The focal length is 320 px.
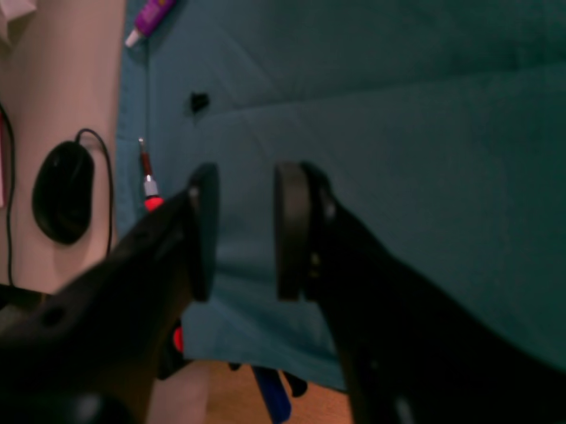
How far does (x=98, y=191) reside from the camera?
311mm

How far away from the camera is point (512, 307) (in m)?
0.174

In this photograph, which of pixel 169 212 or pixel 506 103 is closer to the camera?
pixel 169 212

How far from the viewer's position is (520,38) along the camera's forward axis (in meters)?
0.175

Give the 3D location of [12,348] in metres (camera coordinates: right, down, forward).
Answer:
(-0.045, 0.023, 0.049)

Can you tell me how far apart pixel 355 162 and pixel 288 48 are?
0.320ft

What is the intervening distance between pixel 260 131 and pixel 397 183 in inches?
4.03

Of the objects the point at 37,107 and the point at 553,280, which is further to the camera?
the point at 37,107

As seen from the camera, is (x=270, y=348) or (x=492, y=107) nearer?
(x=492, y=107)

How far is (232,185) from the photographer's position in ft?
0.802

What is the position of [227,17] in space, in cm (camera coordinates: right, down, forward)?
(-4.5, -15.4, 25.2)

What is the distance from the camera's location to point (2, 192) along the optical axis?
38.0 cm

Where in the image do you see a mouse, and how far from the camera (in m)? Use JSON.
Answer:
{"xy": [62, 191], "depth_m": 0.297}

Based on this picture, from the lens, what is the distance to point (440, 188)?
18.9 cm

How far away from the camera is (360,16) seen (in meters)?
0.210

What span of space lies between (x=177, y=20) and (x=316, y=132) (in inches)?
6.60

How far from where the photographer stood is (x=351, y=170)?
8.26 inches

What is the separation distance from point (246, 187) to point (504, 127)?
6.25 inches
